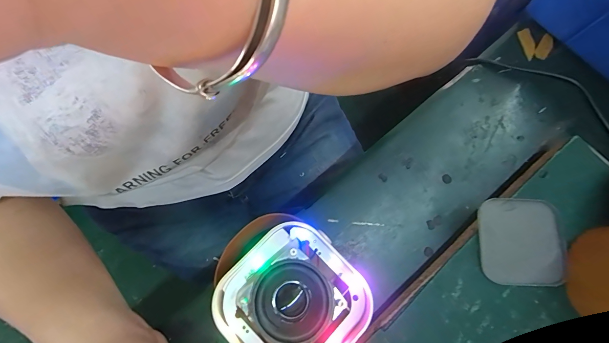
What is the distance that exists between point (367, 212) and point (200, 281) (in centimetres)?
31.0

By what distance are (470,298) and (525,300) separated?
0.042m

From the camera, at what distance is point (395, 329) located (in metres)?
0.220

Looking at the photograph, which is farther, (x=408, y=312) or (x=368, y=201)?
(x=368, y=201)

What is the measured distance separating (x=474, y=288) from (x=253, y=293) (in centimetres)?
16.9

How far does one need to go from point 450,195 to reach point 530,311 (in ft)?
0.336

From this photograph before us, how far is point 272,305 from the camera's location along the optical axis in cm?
19.1

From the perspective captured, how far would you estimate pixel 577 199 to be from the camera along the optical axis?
9.32 inches

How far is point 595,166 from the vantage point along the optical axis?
9.85 inches

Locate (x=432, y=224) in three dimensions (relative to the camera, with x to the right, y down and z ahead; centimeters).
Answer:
(11.5, 4.7, 26.2)

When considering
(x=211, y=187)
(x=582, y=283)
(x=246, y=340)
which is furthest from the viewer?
(x=211, y=187)

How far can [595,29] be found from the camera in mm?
276

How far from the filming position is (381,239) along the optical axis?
25.9cm

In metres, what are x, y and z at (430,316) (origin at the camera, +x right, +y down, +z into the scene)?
(0.095, 0.110, 0.222)

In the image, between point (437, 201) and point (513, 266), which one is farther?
point (437, 201)

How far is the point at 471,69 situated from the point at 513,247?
0.582 ft

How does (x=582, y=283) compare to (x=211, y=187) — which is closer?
(x=582, y=283)

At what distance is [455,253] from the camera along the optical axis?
0.234 meters

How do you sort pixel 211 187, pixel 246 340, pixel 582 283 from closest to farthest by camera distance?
pixel 246 340
pixel 582 283
pixel 211 187

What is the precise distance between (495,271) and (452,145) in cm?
11.4

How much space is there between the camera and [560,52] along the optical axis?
300mm

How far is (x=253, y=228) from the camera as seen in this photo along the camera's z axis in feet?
0.822

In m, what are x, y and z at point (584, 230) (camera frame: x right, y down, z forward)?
(0.218, 0.046, 0.228)
